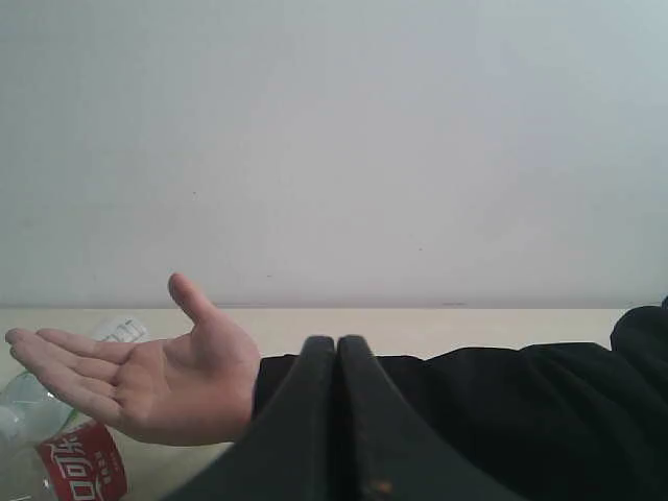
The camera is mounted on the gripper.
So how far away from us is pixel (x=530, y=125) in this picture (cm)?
Estimated at 62.3 cm.
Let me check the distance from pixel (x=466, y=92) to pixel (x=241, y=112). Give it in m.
It comes to 0.269 m.
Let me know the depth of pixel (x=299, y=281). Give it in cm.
I'd estimate 70.5 cm.
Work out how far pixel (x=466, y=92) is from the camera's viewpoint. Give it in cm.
Around 61.1 cm.
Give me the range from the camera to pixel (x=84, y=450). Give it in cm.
That's 37.5 cm.
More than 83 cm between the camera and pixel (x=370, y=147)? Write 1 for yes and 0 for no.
0
